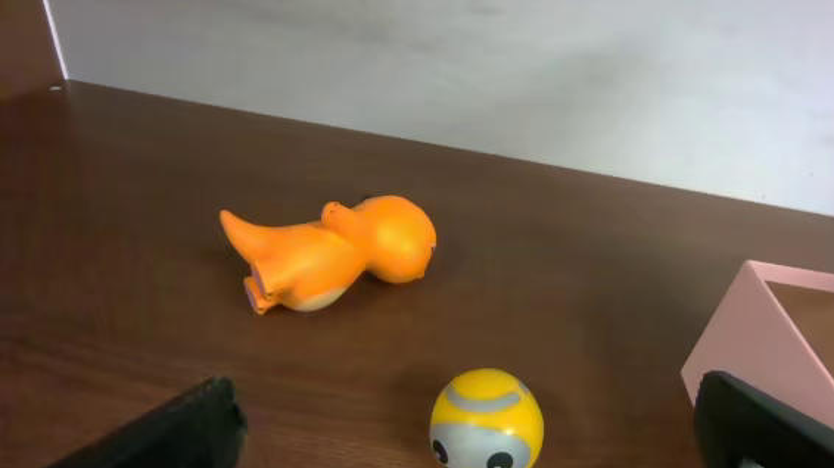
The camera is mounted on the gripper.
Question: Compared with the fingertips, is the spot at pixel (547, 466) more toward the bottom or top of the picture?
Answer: bottom

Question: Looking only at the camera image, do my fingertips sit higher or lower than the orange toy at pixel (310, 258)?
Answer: lower

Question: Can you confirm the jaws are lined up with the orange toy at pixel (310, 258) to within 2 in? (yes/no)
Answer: no

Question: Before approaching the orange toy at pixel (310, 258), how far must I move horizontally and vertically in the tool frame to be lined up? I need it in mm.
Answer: 105 mm left, then 78 mm down

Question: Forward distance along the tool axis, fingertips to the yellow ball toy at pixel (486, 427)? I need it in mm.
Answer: 91 mm

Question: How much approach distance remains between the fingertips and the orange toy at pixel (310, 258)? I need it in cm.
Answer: 19.6 cm

